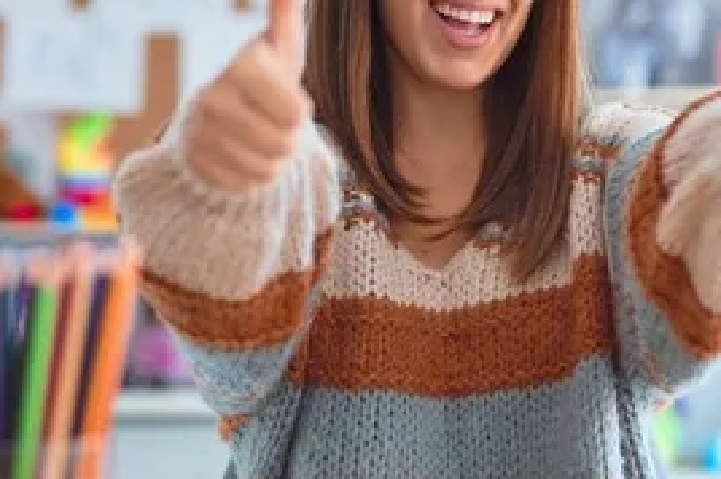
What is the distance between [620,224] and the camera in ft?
5.30

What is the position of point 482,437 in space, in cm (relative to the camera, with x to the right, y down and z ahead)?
(9, 15, 159)

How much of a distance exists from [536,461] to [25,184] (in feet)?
9.07

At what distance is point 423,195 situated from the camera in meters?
1.69

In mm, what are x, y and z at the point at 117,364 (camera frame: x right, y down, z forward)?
(-109, 56, 923)

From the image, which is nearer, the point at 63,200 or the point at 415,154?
the point at 415,154

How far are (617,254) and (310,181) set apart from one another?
11.5 inches

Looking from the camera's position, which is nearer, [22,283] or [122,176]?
[22,283]

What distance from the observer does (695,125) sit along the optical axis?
1393 millimetres

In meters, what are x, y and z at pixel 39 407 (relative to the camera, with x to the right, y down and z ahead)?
(-0.14, 0.07, 0.91)

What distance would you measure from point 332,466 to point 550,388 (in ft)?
0.59

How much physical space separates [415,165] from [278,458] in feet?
0.90

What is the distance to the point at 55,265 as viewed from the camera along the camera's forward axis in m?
0.92

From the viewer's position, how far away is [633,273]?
153 centimetres

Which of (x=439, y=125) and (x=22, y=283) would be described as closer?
(x=22, y=283)

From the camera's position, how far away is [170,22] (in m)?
4.27

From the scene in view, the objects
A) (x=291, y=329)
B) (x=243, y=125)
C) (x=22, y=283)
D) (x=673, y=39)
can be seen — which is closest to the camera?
(x=22, y=283)

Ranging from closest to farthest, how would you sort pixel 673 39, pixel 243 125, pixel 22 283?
pixel 22 283, pixel 243 125, pixel 673 39

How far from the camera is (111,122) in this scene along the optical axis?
427 centimetres

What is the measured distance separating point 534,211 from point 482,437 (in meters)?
0.19

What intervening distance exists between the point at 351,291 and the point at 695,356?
286mm

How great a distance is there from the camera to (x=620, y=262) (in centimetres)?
160

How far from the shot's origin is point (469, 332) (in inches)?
63.6
